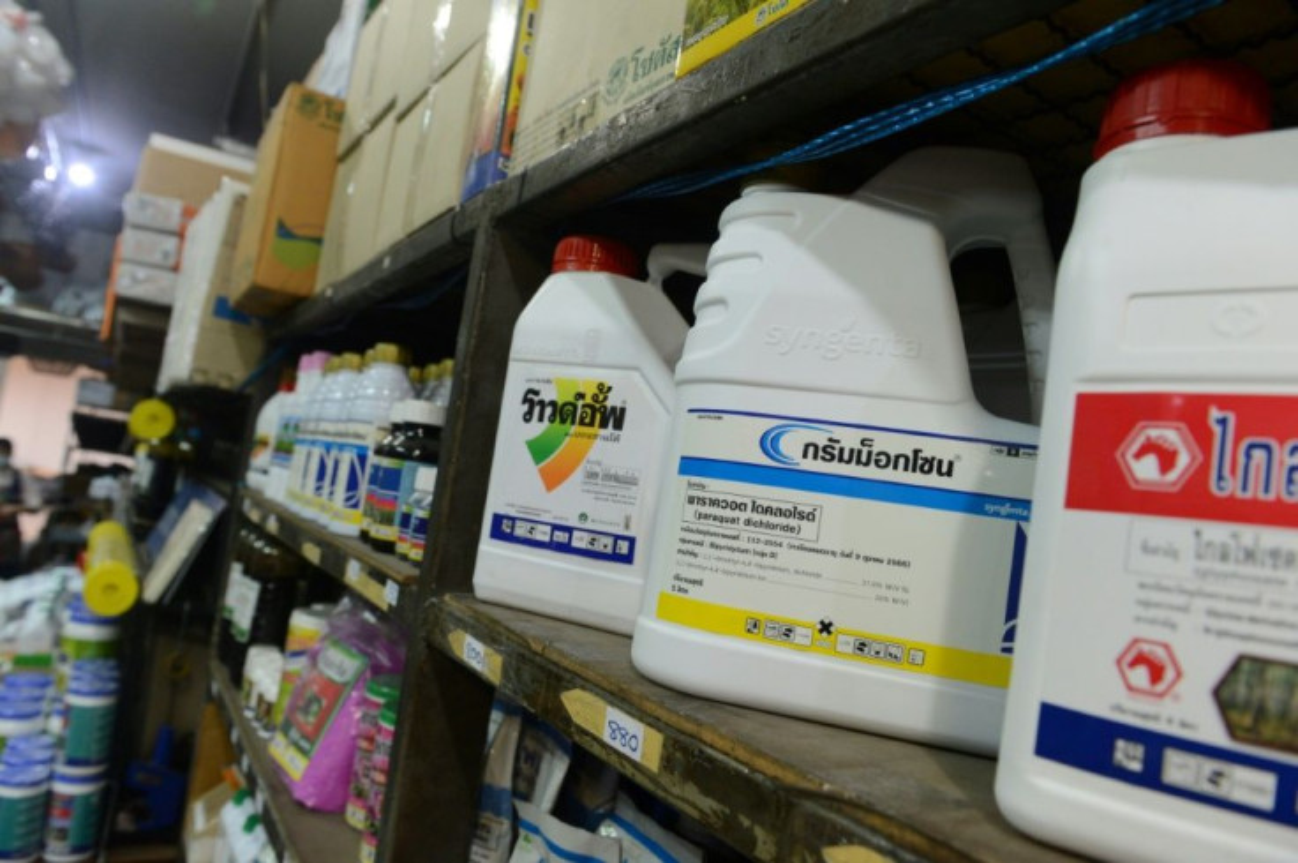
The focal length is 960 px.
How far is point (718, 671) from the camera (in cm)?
49.5
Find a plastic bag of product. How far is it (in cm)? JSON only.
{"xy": [334, 705], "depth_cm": 101.0}
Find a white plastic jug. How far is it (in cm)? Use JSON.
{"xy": [849, 461], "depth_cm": 49.0}
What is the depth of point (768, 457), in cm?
50.0
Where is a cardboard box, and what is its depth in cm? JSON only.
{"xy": [288, 203], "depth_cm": 132.2}
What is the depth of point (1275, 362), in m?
0.356
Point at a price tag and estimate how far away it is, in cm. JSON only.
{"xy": [616, 727], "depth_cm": 51.1}
